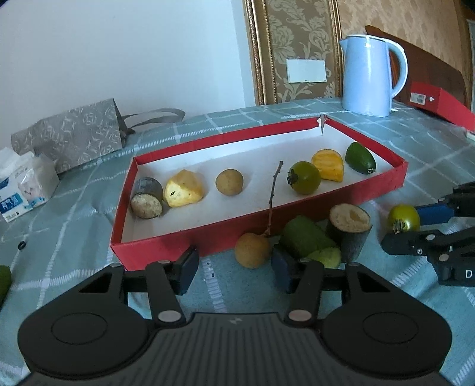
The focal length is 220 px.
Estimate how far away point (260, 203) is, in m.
0.226
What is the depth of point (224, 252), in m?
0.180
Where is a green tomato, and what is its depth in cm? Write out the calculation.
Position in the image: (304, 178)
Endpoints: (292, 166), (316, 189)
Size in pixels = √((316 - 292)² + (189 - 166)²) = 33 px
True size ≈ 3.5 cm
Depth = focal length · true size / size in pixels = 220 · 3.5 / 33 = 23.3 cm
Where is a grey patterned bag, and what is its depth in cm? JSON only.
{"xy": [74, 137], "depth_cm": 37.8}
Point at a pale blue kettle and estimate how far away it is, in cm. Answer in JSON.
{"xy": [368, 91], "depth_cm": 47.6}
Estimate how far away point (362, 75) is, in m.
0.464
